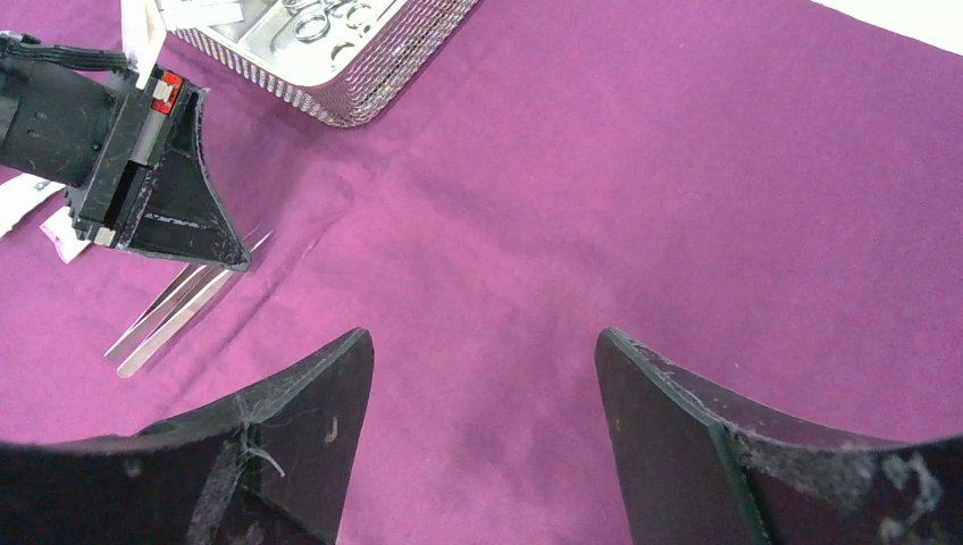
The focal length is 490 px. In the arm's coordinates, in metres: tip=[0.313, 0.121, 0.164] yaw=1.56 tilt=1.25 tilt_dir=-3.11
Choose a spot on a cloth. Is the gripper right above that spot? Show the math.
Cloth: pixel (663, 169)
Spot straight below the gripper: (525, 403)
Offset right in the image ≈ 0.099 m
Offset up in the image ≈ 0.152 m
Image right, in the arm's axes = (cos(yaw), sin(yaw)) = (cos(1.56), sin(1.56)) = (0.011, 1.000)
Image up, in the arm's axes = (-sin(yaw), cos(yaw)) = (-1.000, 0.011)
Move = offset right × image right + offset up × image up = 0.099 × (0.011, 1.000) + 0.152 × (-1.000, 0.011) = (-0.151, 0.101) m
Goal = tip + move = (0.313, 0.121) + (-0.151, 0.101) = (0.162, 0.222) m
Length of the move = √((-0.151)² + 0.101²) = 0.182 m
Lined up (within 0.02 m)? 0.182 ≥ 0.02, so no
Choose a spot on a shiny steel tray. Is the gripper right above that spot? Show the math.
Shiny steel tray: pixel (349, 73)
Spot straight below the gripper: (525, 403)
Offset right in the image ≈ -0.104 m
Offset up in the image ≈ 0.208 m
Image right, in the arm's axes = (cos(yaw), sin(yaw)) = (cos(1.56), sin(1.56)) = (0.011, 1.000)
Image up, in the arm's axes = (-sin(yaw), cos(yaw)) = (-1.000, 0.011)
Move = offset right × image right + offset up × image up = -0.104 × (0.011, 1.000) + 0.208 × (-1.000, 0.011) = (-0.209, -0.102) m
Goal = tip + move = (0.313, 0.121) + (-0.209, -0.102) = (0.104, 0.019) m
Length of the move = √((-0.209)² + (-0.102)²) = 0.233 m
Lined up (within 0.02 m)? 0.233 ≥ 0.02, so no
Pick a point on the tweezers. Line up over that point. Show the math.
Tweezers: pixel (199, 283)
Spot straight below the gripper: (525, 403)
Offset right in the image ≈ -0.233 m
Offset up in the image ≈ 0.089 m
Image right, in the arm's axes = (cos(yaw), sin(yaw)) = (cos(1.56), sin(1.56)) = (0.011, 1.000)
Image up, in the arm's axes = (-sin(yaw), cos(yaw)) = (-1.000, 0.011)
Move = offset right × image right + offset up × image up = -0.233 × (0.011, 1.000) + 0.089 × (-1.000, 0.011) = (-0.092, -0.232) m
Goal = tip + move = (0.313, 0.121) + (-0.092, -0.232) = (0.221, -0.111) m
Length of the move = √((-0.092)² + (-0.232)²) = 0.250 m
Lined up already (within 0.02 m)? 0.250 ≥ 0.02, so no
